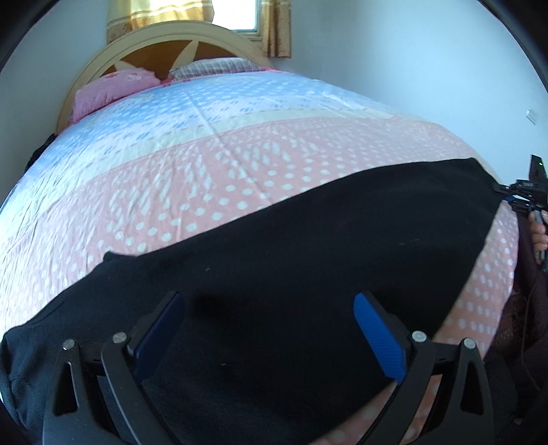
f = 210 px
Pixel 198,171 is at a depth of 24 cm.
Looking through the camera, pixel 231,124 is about 35 cm away.
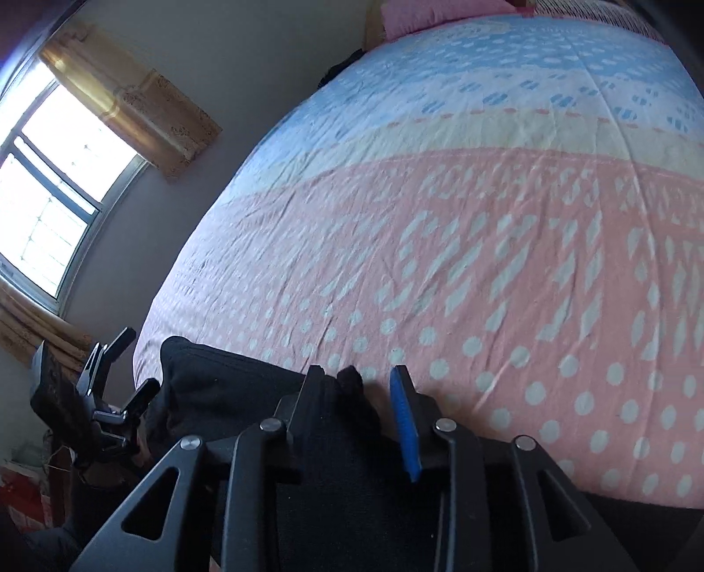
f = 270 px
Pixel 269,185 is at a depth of 36 cm.
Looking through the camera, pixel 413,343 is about 13 cm away.
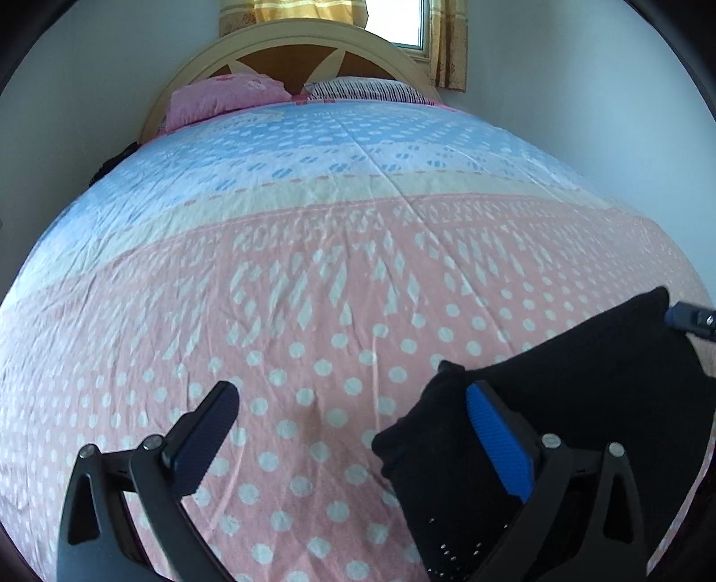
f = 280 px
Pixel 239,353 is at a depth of 15 cm.
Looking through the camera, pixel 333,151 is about 40 cm away.
